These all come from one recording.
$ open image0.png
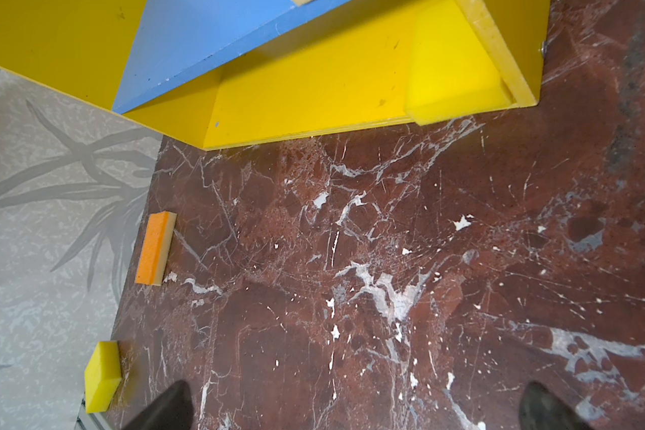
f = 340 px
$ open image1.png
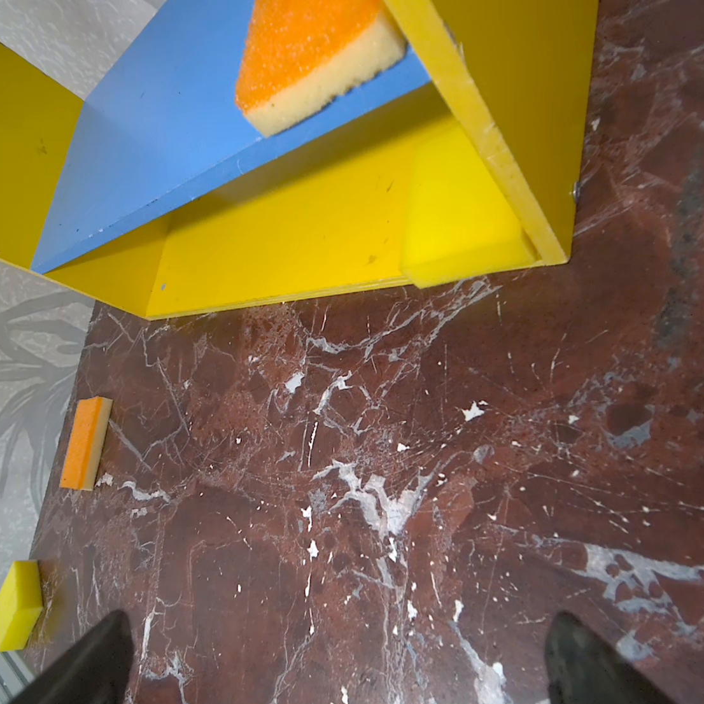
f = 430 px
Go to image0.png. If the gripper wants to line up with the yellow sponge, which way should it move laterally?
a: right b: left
a: right
